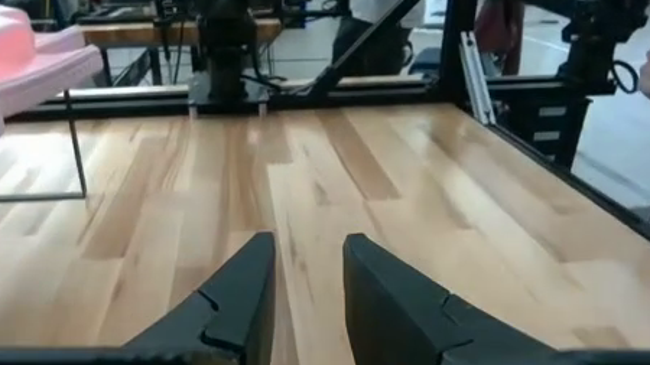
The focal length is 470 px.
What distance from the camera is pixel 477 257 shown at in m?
0.410

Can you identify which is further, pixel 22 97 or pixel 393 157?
pixel 393 157

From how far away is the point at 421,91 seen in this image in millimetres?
805

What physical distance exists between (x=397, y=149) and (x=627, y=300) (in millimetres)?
312

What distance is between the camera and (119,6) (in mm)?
1950

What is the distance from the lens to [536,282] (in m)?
0.383

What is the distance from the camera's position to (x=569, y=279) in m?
0.389

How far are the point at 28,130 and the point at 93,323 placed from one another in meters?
0.487

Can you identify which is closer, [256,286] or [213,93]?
[256,286]

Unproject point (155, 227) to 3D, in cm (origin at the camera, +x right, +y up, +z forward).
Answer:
(-16.3, -4.3, 43.4)

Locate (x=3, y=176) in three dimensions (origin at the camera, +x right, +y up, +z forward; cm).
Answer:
(-38.6, 0.7, 52.1)

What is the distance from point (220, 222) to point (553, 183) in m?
0.366

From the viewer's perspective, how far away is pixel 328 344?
0.313 m

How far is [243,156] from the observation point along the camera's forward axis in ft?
1.939

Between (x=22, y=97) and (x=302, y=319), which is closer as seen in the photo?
(x=22, y=97)

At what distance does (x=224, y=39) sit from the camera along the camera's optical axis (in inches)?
27.82

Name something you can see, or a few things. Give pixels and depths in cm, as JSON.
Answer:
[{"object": "table", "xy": [458, 208], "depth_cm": 48.5}]

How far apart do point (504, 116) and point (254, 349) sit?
2.776 feet
